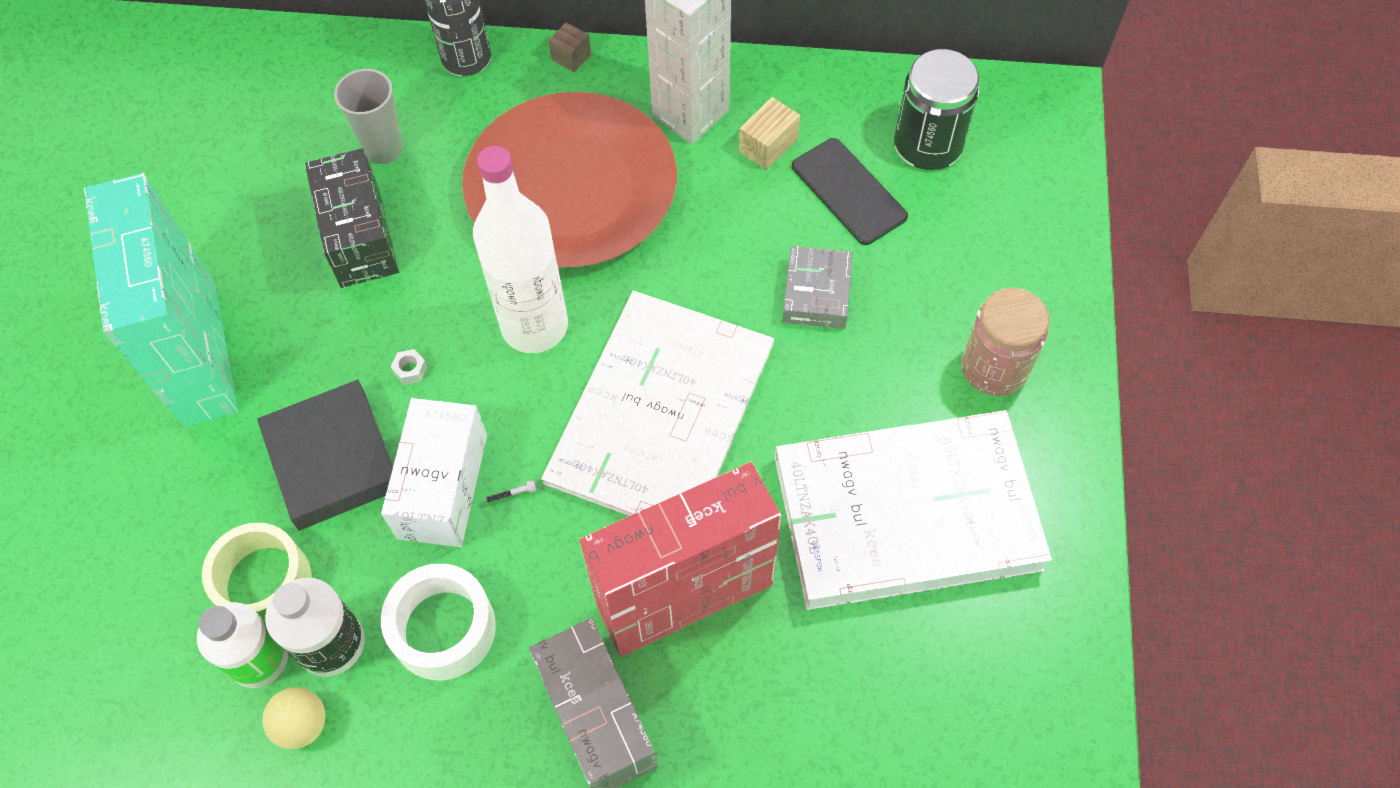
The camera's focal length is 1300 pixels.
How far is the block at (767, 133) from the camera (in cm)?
150.3
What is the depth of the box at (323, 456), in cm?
131.2
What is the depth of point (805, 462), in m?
1.345
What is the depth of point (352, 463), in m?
1.351
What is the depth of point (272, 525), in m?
1.304
